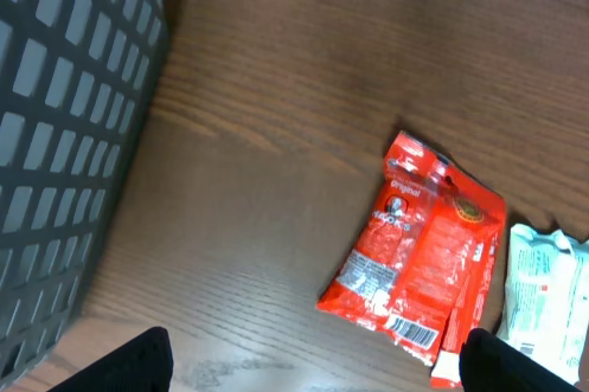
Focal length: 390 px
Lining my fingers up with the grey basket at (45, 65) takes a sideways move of 133 millimetres to the left.
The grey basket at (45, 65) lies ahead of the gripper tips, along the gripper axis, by 131 millimetres.
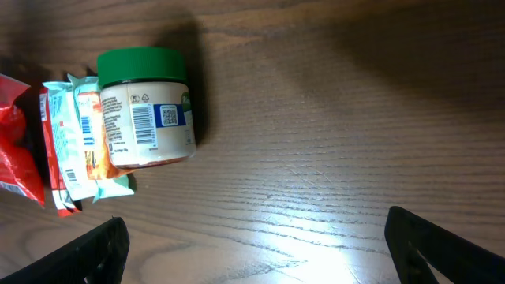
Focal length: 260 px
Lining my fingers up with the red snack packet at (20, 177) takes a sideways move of 265 millimetres to the left.
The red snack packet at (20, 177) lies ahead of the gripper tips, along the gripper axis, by 173 millimetres.
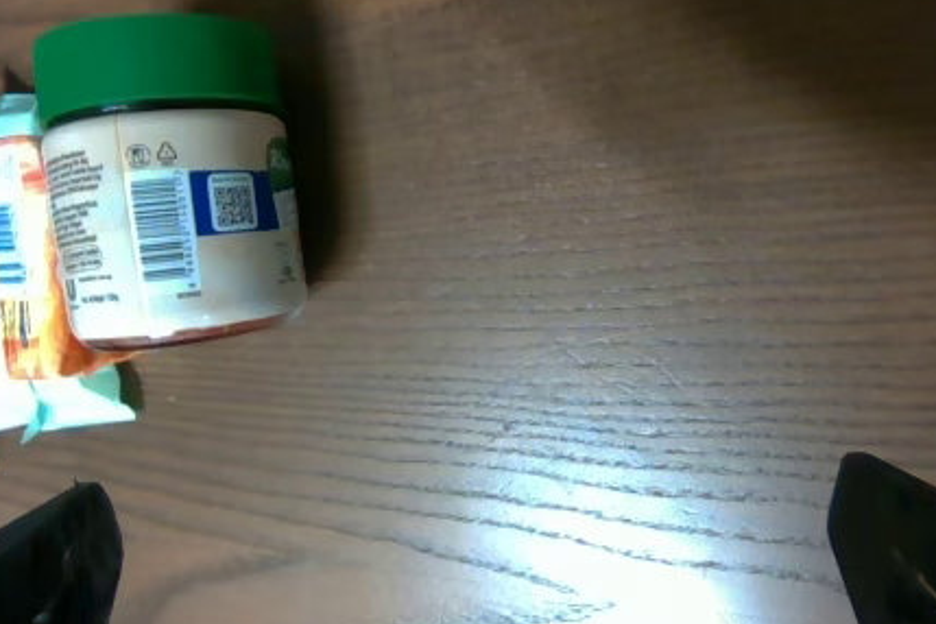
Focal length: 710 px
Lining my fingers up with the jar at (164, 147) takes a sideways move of 75 millimetres to the left.
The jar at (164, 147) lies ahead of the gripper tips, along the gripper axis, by 104 millimetres.
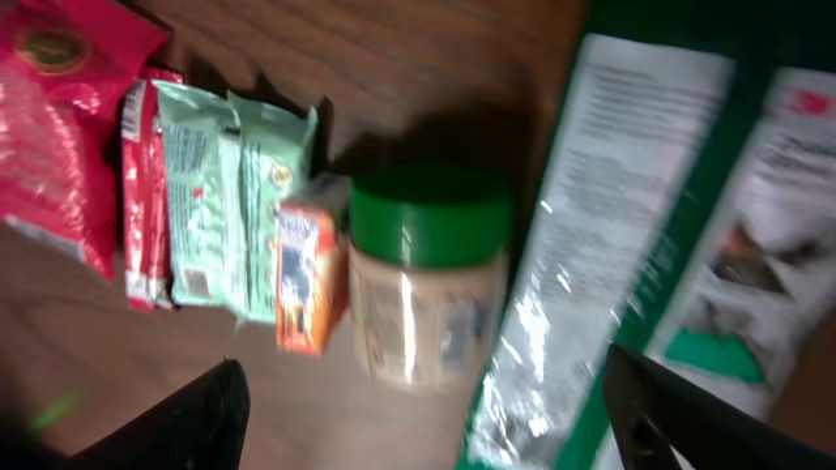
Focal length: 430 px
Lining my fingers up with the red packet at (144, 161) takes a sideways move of 148 millimetres to the left.
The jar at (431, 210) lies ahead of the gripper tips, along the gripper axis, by 63 millimetres.
